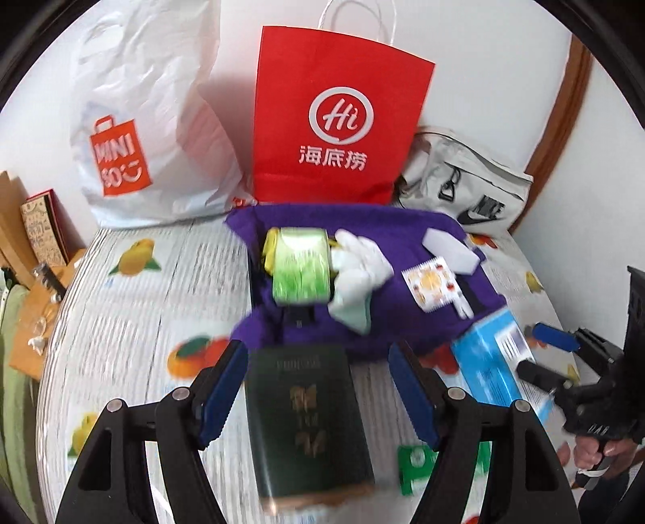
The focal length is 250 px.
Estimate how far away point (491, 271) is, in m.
0.39
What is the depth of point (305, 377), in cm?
16.4
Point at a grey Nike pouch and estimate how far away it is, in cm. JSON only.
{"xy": [468, 181], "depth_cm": 35.5}
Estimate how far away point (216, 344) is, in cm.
22.5
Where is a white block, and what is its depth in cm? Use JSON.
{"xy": [448, 246], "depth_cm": 32.3}
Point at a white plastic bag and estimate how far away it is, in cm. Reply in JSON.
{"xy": [153, 121], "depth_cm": 17.0}
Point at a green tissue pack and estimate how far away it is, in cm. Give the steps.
Position in the image: (300, 266)
Opposite edges: (274, 266), (329, 266)
Span in pixels = 329 − 274 = 55 px
Physical span ≈ 5.4 cm
Depth = focal length × physical span ÷ span in pixels = 250 × 5.4 ÷ 55 = 24.5 cm
